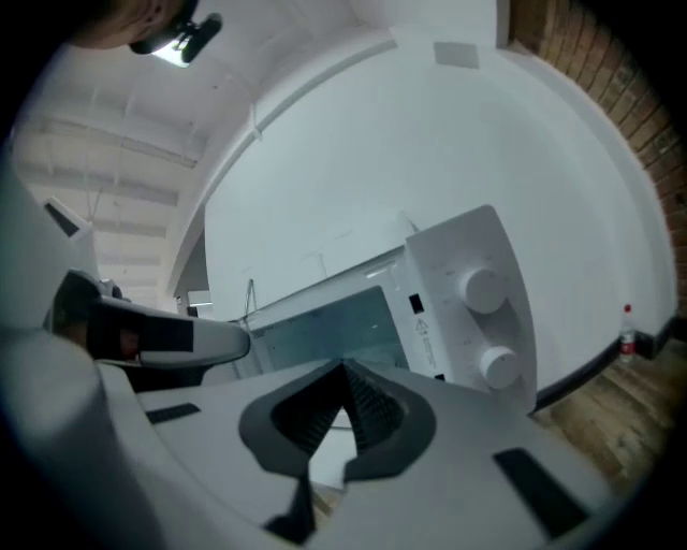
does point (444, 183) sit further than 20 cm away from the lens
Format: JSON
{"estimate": true}

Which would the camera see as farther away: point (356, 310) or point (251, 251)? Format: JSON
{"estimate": "point (251, 251)"}

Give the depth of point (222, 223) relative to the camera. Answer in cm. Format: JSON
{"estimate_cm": 108.5}

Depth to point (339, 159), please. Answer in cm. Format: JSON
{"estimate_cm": 60.6}

